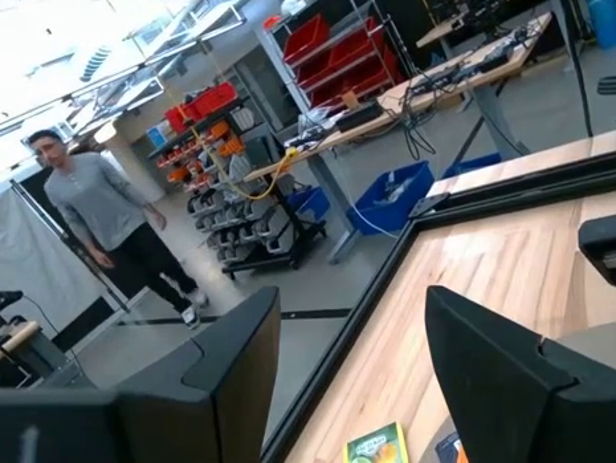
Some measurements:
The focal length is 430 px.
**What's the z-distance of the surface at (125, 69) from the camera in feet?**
16.4 feet

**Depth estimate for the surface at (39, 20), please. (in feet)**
14.5 feet

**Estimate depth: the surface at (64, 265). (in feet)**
13.8 feet

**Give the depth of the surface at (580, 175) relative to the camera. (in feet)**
1.9 feet

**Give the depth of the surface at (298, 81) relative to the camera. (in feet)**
16.8 feet

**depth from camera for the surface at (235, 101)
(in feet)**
9.6 feet

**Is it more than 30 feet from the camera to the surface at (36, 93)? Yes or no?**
no

